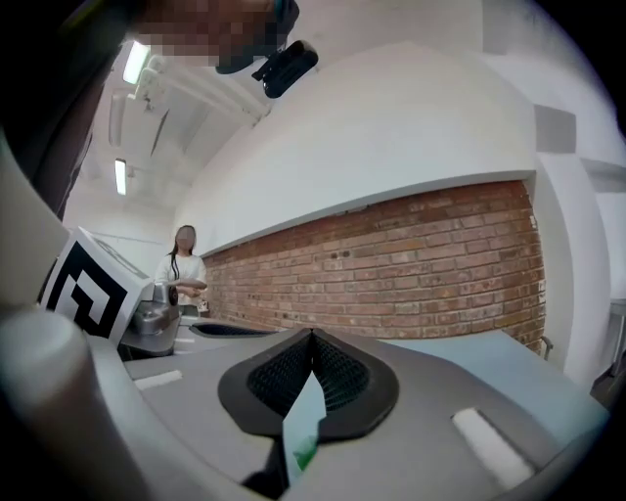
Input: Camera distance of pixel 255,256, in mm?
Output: Close to 1147mm.
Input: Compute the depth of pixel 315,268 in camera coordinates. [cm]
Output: Somewhere near 85.6cm.
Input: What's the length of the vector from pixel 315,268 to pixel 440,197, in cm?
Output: I get 75.3cm.
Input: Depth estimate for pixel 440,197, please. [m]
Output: 0.547m, roughly.
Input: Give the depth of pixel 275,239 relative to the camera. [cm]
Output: Pixel 275,239 sits about 105.1cm away.
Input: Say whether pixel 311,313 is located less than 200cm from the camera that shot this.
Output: Yes.
